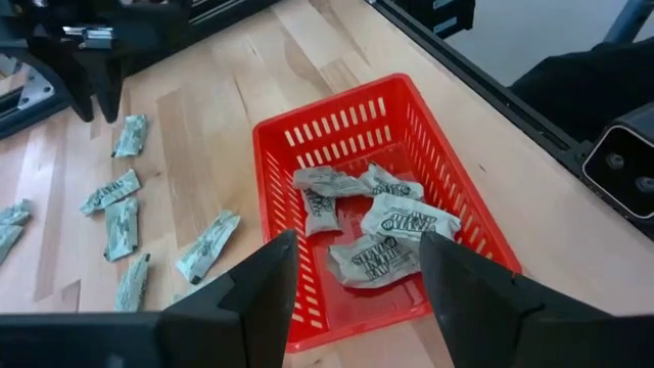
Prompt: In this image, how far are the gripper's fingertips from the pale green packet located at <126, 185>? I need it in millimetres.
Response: approx. 287 mm

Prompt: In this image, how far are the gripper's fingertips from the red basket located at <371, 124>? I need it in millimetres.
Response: approx. 150 mm

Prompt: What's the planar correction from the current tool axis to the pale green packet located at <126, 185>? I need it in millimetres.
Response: left by 204 mm; down by 50 mm

